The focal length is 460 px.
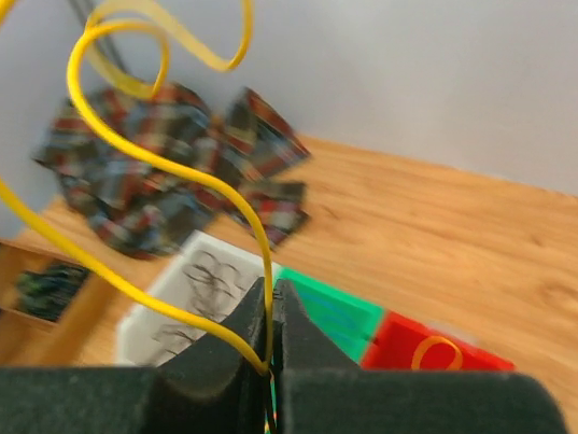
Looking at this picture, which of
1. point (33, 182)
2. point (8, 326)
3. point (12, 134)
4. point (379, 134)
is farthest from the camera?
point (33, 182)

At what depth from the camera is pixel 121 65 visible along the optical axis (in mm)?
846

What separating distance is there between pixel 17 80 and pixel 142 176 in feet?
0.821

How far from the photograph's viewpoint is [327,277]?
0.568m

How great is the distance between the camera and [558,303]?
490 mm

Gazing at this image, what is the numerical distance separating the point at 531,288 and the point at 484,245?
0.241ft

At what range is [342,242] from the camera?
1.963ft

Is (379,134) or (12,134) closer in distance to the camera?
(379,134)

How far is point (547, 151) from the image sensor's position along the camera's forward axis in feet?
1.814

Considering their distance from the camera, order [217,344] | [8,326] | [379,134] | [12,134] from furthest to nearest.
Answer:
[12,134], [379,134], [8,326], [217,344]

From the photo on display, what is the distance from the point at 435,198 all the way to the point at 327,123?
20.1 cm

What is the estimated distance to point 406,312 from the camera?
0.519 metres

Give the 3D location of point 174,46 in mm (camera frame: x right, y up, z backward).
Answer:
(-183, 273, -751)

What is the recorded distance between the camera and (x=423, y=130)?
0.625 m

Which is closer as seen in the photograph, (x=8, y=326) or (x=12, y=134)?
(x=8, y=326)

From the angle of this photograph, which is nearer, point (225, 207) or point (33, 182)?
point (225, 207)

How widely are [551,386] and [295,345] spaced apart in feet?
1.491

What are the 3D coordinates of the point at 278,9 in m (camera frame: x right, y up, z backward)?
(-0.014, 0.266, -0.599)

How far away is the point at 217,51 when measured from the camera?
70.5cm

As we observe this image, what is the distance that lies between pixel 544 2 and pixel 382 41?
17.6 centimetres

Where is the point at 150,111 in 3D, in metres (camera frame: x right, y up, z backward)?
(-0.221, 0.168, -0.745)

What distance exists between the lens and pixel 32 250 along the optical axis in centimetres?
62.9

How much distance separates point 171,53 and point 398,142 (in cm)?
39.6
